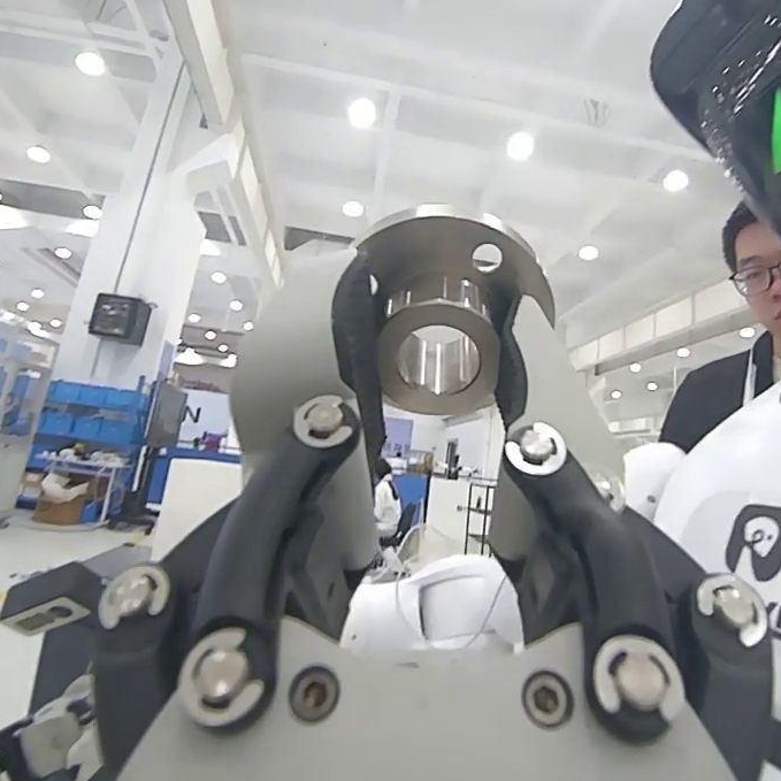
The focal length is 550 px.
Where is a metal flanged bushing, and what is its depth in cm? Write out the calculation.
Position in the image: (450, 273)
Opposite edges: (443, 205), (478, 408)
Span in the image = sqrt((478 - 443)^2 + (408 - 205)^2) = 206 px
Real span ≈ 4.9 cm
Distance = focal length * real span / span in the image = 550 * 4.9 / 206 = 13.1 cm
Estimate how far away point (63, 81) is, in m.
6.017
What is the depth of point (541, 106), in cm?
578.5
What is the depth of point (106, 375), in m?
6.551
